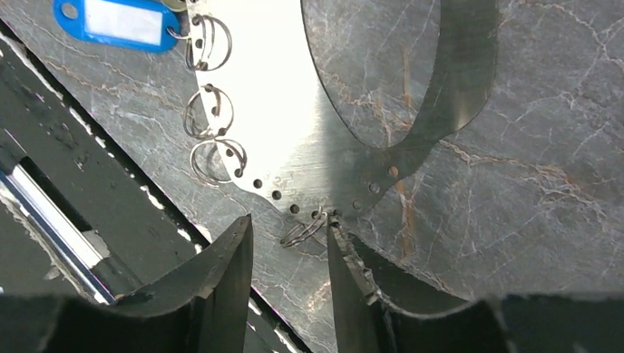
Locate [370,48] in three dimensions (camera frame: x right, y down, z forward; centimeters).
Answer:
(2.2, -4.9, 15.2)

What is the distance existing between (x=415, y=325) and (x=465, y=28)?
12.9cm

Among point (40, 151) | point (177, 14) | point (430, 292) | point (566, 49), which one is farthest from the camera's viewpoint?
point (40, 151)

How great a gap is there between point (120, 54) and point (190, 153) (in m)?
0.057

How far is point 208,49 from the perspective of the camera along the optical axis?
0.167m

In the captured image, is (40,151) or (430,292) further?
(40,151)

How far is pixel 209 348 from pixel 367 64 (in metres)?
0.118

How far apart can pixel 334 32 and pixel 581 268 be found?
0.127 metres

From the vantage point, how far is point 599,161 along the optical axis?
0.459ft

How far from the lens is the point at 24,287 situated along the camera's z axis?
0.209 m

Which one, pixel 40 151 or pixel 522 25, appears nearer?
pixel 522 25

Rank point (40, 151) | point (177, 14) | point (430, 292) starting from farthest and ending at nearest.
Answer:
point (40, 151)
point (177, 14)
point (430, 292)

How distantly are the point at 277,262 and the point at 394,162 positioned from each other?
67 mm

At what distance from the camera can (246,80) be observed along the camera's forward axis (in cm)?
16.5

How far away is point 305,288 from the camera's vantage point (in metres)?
0.173

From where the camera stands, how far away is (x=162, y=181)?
18.2cm

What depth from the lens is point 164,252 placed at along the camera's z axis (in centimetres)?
18.7

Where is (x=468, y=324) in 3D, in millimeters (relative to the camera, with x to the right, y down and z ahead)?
(15, 14, 39)

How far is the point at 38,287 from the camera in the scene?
0.206m

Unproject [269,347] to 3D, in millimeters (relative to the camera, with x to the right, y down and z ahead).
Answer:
(-20, 79, 180)

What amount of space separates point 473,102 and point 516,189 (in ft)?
0.117

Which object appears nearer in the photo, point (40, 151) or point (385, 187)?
point (385, 187)

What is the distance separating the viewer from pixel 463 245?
0.155 metres
